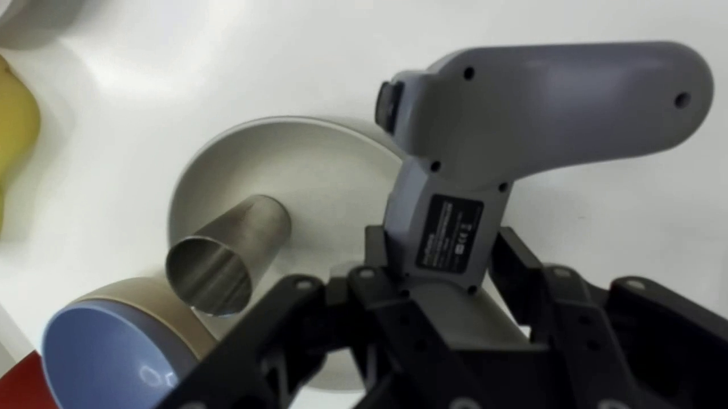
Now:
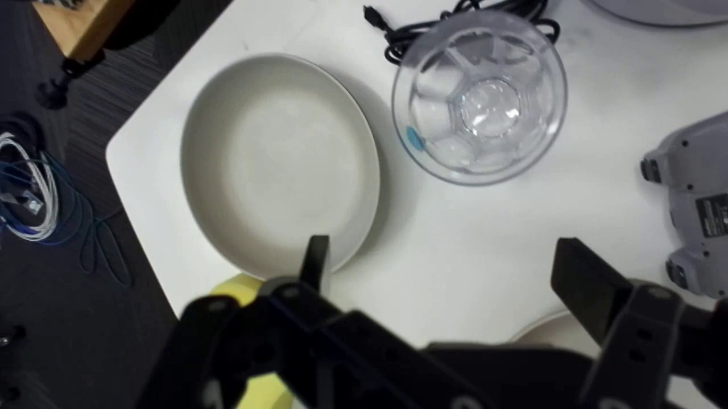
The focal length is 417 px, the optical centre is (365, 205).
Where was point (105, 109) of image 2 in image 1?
out of view
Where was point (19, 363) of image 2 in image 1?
out of view
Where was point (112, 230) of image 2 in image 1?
out of view
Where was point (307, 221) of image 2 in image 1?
out of view
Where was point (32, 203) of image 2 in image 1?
out of view
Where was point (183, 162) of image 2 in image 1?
out of view
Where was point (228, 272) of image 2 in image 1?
out of view
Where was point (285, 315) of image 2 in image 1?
on the gripper
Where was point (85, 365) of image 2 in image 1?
out of view
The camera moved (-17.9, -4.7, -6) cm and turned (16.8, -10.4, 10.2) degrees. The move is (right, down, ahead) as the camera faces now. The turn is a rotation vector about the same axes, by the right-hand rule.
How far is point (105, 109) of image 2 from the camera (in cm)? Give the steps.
In image 1: out of view, so can't triangulate
Depth by eye ≈ 154.3 cm
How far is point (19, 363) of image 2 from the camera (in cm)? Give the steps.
In image 1: out of view, so can't triangulate
Depth by eye ≈ 209.0 cm
